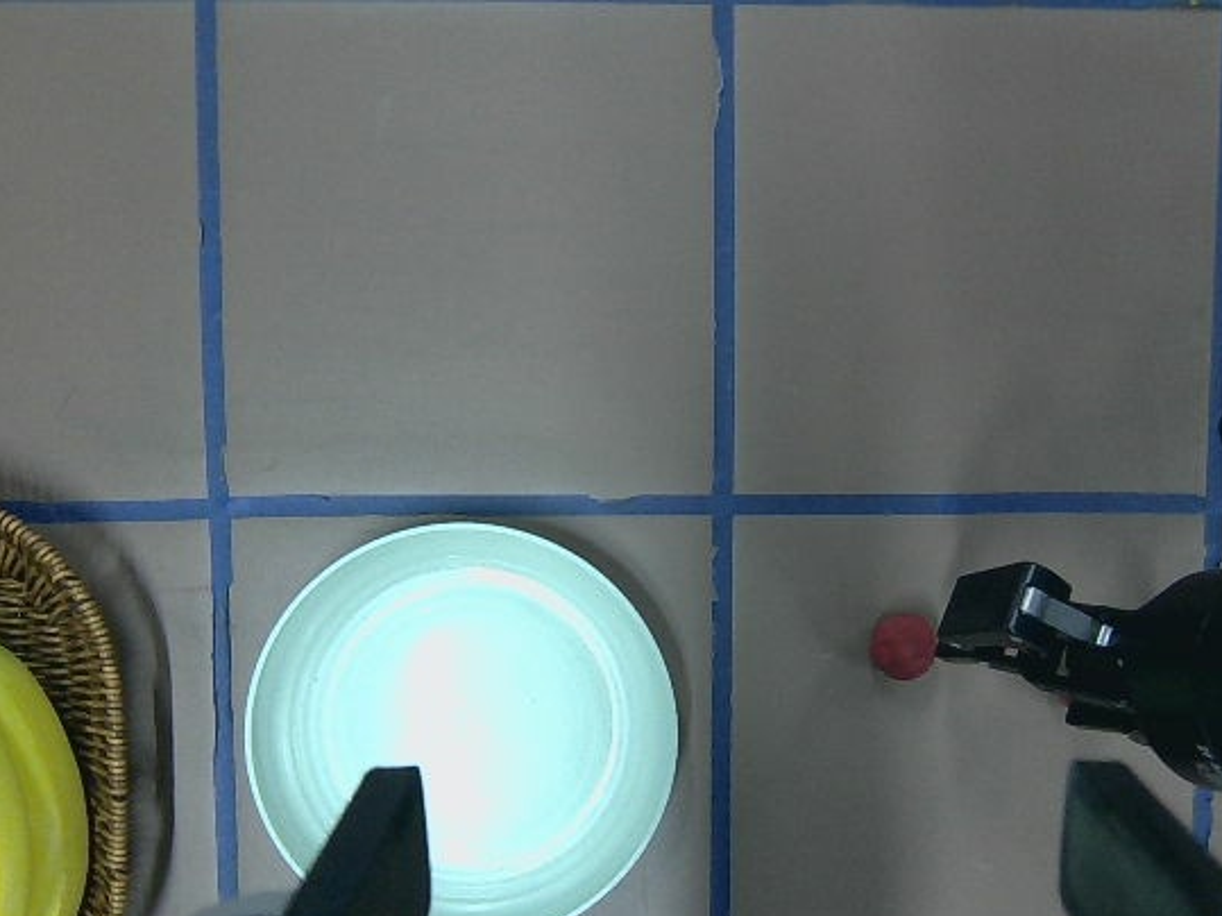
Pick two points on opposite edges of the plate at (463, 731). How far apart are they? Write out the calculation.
Actual span ≈ 19.9 cm
Edges: (276, 622), (651, 835)
Apparent span = √((651 − 276)² + (835 − 622)²) = 431 px
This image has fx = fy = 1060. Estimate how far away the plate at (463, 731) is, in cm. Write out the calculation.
Depth = focal length × actual span ÷ apparent span = 1060 × 19.9 ÷ 431 = 48.9 cm
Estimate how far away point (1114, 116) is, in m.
0.500
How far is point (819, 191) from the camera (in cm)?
49.8
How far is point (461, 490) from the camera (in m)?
0.503
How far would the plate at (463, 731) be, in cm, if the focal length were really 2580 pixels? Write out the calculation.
Depth = focal length × actual span ÷ apparent span = 2580 × 19.9 ÷ 431 = 119.1 cm
